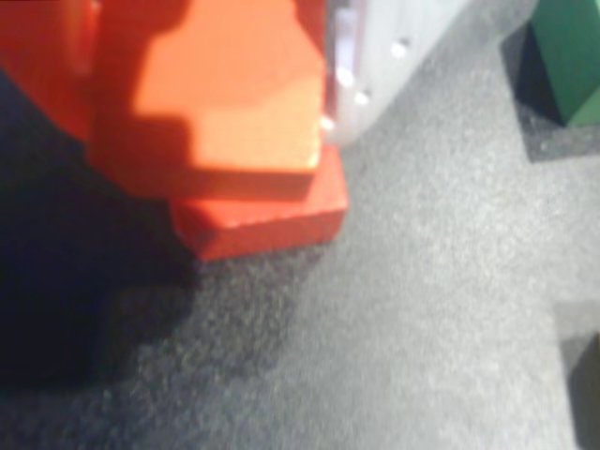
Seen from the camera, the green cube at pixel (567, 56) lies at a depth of 72 mm.
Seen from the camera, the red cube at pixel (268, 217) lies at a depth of 62 mm.
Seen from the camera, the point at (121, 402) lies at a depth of 65 mm.
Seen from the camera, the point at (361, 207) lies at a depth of 73 mm.
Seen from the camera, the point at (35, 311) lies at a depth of 68 mm.
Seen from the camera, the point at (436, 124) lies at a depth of 76 mm.
